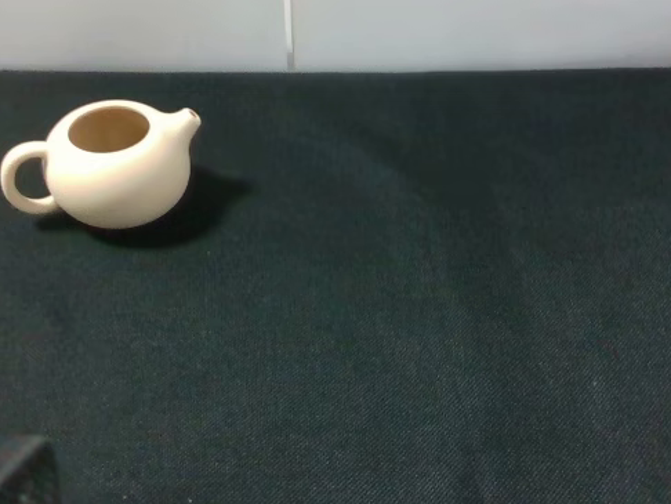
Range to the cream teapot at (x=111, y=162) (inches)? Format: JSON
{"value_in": 19.6}
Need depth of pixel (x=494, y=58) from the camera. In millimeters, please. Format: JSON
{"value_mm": 670}
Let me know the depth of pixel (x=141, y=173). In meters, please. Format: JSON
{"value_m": 0.503}
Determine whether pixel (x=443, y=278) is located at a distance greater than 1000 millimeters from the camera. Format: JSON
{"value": false}
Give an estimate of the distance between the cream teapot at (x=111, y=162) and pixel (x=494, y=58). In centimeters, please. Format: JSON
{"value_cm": 32.6}
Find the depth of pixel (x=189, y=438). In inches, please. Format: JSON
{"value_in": 16.9}
